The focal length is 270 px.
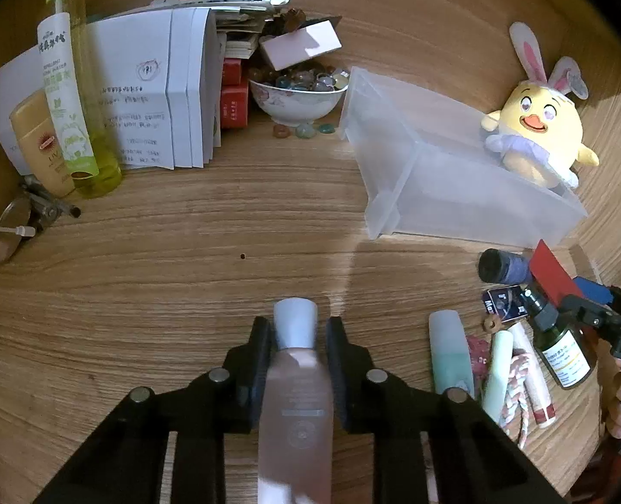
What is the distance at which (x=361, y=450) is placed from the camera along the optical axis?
0.316 feet

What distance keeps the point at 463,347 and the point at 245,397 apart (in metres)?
0.119

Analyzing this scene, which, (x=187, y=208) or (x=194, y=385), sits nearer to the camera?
(x=194, y=385)

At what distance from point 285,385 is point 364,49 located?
0.362 m

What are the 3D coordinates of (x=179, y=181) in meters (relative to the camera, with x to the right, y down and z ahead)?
(-0.104, -0.057, 0.187)

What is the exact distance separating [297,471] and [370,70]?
39.6cm

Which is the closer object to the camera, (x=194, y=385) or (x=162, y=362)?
(x=194, y=385)

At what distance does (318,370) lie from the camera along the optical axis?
10.0 cm

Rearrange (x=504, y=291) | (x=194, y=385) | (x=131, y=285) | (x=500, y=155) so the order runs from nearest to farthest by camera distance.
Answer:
(x=194, y=385), (x=131, y=285), (x=504, y=291), (x=500, y=155)

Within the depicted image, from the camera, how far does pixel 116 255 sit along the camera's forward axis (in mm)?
138

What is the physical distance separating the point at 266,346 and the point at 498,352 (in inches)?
5.52

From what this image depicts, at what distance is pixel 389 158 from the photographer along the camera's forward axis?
153mm

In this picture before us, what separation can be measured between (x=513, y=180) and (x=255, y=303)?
18.5 cm

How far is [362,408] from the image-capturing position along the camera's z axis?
68 mm

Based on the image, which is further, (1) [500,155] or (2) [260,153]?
(1) [500,155]

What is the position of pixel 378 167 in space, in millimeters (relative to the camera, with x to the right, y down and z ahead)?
(47, -57, 169)

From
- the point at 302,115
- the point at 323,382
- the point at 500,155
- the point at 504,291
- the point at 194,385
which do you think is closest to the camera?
the point at 194,385

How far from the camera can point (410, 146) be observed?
124mm

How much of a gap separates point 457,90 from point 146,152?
1.393 ft

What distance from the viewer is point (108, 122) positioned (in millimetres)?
147

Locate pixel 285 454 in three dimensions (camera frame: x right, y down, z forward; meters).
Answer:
(-0.009, 0.076, 0.078)

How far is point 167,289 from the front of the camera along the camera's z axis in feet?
0.434
